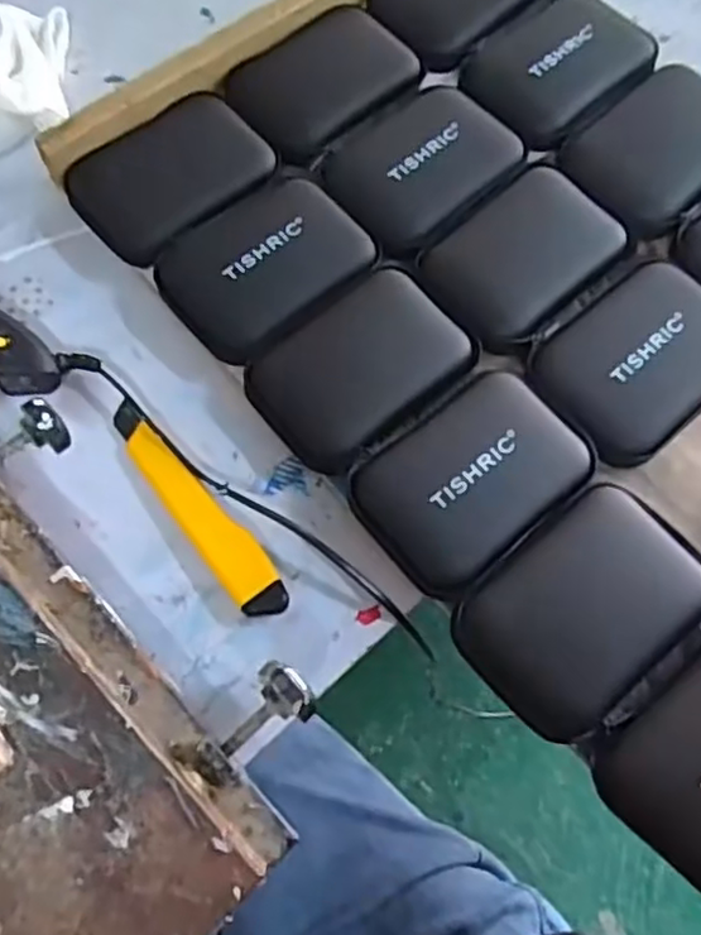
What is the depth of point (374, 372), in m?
0.484
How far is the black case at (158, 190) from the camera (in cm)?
55.5
